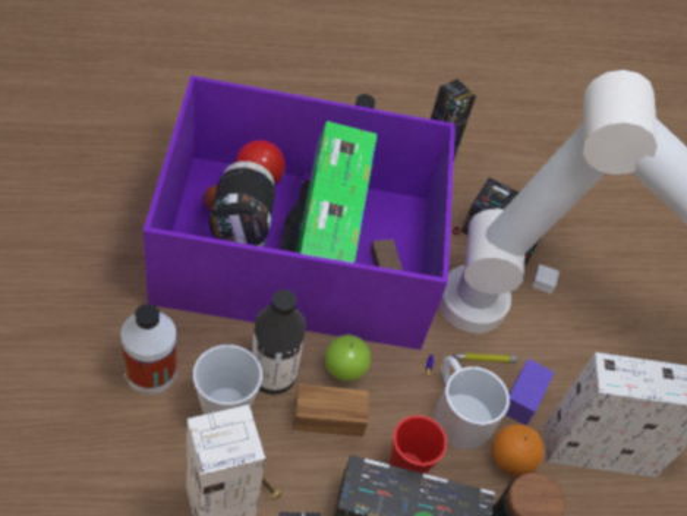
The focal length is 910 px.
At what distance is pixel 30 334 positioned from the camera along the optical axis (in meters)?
1.249

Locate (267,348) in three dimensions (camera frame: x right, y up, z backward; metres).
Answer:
(-0.097, -0.115, -1.155)

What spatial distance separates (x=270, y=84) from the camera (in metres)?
1.617

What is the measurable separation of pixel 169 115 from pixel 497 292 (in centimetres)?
63.9

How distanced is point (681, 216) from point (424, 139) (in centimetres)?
45.0

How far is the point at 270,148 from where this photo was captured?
136.5 centimetres

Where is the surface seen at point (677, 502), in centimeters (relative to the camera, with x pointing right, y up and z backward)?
(46.0, -33.6, -123.1)

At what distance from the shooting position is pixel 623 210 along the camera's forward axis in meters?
1.553

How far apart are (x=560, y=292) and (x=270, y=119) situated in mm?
527

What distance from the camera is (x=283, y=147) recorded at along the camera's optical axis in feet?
4.733

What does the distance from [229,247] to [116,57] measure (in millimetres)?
592

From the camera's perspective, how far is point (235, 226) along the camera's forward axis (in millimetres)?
1258

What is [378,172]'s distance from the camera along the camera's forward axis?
1.464 m

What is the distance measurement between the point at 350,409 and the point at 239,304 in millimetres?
222

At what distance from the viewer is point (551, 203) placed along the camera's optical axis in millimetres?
1143

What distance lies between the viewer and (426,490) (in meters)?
1.117

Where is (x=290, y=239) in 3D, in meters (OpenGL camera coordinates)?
(-0.078, 0.027, -1.338)
